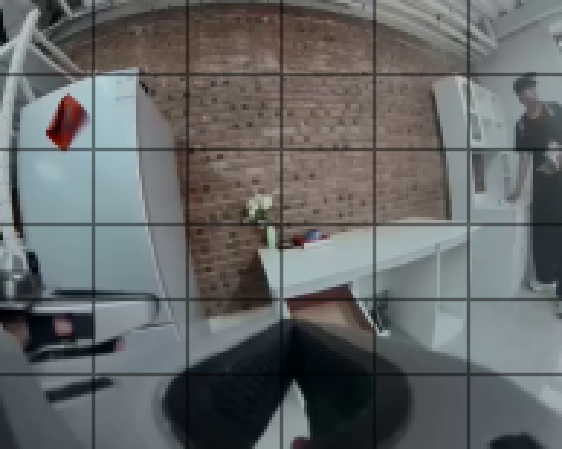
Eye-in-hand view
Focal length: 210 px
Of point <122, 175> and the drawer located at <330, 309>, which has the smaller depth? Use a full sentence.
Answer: Depth-wise, of point <122, 175> and the drawer located at <330, 309>, the nearer is point <122, 175>.
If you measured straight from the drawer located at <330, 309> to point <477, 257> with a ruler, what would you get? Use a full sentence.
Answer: The actual distance between the drawer located at <330, 309> and point <477, 257> is close to 1454 mm.
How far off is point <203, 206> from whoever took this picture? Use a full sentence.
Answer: The scene depth at point <203, 206> is 1161 mm.
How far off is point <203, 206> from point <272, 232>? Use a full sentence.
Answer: Point <272, 232> and point <203, 206> sit about 427 mm from each other.
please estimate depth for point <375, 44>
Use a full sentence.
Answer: In camera coordinates, point <375, 44> has a depth of 1282 mm.
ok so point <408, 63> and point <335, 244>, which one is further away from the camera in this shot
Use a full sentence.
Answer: Of point <408, 63> and point <335, 244>, the more remote from the camera is point <408, 63>.
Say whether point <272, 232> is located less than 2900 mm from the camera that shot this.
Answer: yes
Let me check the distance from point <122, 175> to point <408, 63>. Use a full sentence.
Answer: The Euclidean distance from point <122, 175> to point <408, 63> measures 2219 mm.
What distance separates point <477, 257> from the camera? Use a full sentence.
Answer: The camera sees point <477, 257> at a depth of 1255 mm.
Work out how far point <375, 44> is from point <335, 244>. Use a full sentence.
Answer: The distance separating point <375, 44> and point <335, 244> is roughly 1708 mm.
